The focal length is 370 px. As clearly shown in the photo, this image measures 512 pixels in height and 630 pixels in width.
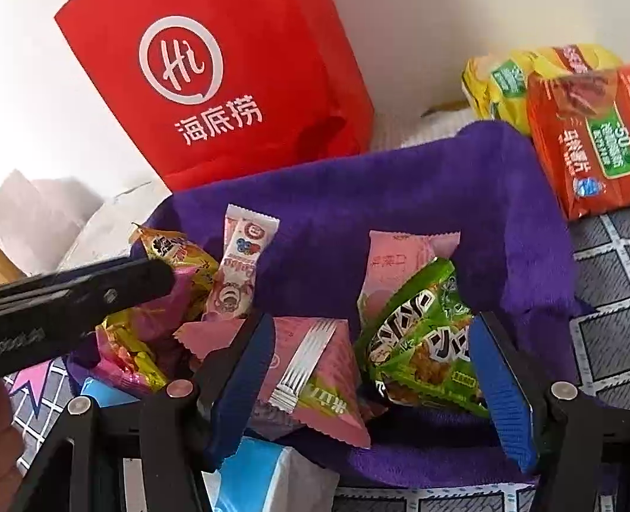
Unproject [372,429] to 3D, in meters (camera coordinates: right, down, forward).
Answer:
(0.025, 0.083, 0.160)

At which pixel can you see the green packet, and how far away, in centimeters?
(419, 342), 13.1 centimeters

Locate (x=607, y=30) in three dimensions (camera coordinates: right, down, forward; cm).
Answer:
(30.8, -24.2, 24.1)

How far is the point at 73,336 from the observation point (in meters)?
0.107

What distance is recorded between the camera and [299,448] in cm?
13.3

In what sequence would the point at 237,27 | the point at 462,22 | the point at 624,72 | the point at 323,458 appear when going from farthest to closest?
the point at 462,22, the point at 237,27, the point at 624,72, the point at 323,458

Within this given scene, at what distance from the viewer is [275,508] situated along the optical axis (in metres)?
0.104

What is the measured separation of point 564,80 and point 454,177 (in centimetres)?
10.6

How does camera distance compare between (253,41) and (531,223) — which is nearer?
(531,223)

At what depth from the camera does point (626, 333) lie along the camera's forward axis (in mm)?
128

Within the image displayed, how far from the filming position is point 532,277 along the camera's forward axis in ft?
0.464

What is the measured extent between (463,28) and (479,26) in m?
0.018

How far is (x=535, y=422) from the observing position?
63mm

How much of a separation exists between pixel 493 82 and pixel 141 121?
32.7 centimetres

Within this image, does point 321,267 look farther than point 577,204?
Yes

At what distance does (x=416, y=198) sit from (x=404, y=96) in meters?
0.183

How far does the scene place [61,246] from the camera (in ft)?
1.774

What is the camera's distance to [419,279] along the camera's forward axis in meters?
0.160
